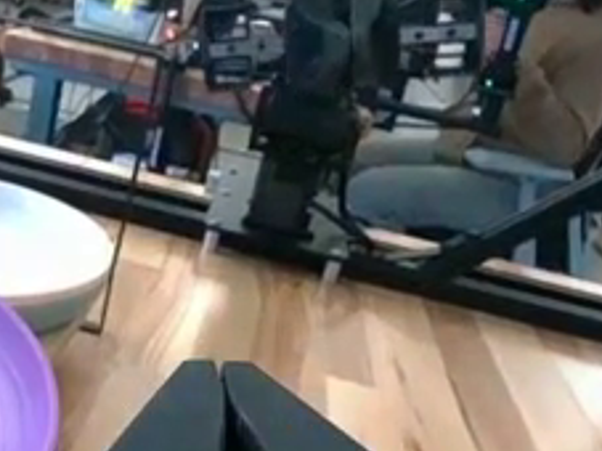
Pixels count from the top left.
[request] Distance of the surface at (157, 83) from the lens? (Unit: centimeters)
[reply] Roughly 179.6cm.
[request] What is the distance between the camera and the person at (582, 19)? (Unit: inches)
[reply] Looks like 81.7in.
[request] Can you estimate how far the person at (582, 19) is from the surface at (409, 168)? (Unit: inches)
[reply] 20.3in
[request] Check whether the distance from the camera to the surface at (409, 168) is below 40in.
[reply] no
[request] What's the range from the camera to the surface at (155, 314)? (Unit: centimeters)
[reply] Estimated at 59.3cm.
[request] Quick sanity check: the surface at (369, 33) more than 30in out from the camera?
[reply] no
